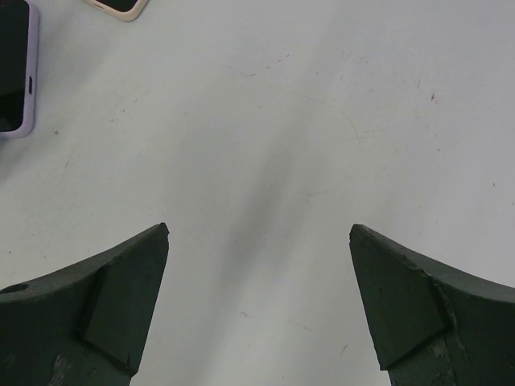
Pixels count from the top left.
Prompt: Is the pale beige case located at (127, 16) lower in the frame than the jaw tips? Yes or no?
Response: No.

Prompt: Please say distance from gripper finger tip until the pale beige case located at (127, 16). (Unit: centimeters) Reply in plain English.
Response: Measured from the fingertips, the pale beige case located at (127, 16) is 31 centimeters away.

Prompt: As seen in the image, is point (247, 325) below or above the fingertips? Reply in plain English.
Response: Point (247, 325) appears below the fingertips in the image.

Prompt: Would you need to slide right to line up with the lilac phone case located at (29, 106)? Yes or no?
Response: no

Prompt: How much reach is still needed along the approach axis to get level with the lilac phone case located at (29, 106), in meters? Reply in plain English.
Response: The forward offset of the lilac phone case located at (29, 106) from the gripper's fingertips along the tool axis is 0.19 meters.

